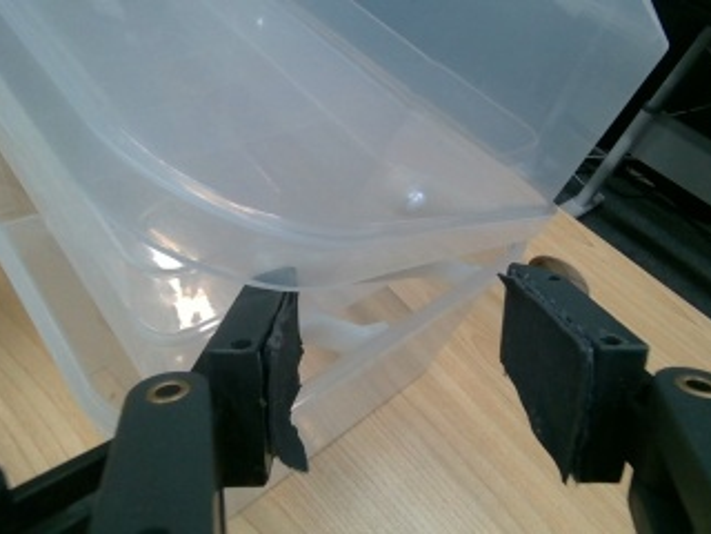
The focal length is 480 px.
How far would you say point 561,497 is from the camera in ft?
0.79

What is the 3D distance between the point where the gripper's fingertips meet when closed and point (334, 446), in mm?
145

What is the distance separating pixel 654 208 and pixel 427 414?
6.167ft

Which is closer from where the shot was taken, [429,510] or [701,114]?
[429,510]

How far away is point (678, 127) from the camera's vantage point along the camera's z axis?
1359mm

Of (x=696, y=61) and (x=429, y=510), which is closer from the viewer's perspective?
(x=429, y=510)

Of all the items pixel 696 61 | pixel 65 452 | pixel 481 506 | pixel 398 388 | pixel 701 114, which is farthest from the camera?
pixel 701 114

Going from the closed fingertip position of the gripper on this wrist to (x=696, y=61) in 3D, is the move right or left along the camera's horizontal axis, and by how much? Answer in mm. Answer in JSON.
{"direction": "right", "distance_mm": 878}

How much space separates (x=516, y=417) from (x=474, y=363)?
0.04 meters

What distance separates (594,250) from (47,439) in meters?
0.39

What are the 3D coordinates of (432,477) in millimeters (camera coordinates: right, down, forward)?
(37, 102, 233)

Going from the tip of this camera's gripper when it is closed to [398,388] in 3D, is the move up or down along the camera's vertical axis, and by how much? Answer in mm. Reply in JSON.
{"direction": "down", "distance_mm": 57}

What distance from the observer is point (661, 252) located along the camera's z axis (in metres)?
1.59

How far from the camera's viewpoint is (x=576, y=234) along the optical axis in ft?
1.31

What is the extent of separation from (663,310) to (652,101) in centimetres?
125.1

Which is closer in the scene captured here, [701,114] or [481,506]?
[481,506]

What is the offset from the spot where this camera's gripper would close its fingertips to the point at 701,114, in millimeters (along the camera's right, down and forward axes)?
(1076, -485, 1381)

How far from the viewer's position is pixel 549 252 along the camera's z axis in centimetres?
37.5

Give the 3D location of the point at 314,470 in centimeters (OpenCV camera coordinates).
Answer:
(-1.9, 9.4, 22.2)

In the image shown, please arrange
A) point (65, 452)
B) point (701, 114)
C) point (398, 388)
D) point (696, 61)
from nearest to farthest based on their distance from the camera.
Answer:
point (65, 452) → point (398, 388) → point (696, 61) → point (701, 114)

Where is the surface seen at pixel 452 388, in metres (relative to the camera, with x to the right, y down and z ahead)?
(0.054, 0.068, 0.270)

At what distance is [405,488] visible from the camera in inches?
8.89

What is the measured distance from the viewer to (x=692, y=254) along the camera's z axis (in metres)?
1.62

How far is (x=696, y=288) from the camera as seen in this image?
4.921 ft

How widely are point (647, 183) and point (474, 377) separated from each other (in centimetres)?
189.6

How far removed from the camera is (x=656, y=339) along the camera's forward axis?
0.34 metres

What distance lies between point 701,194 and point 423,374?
1.50 meters
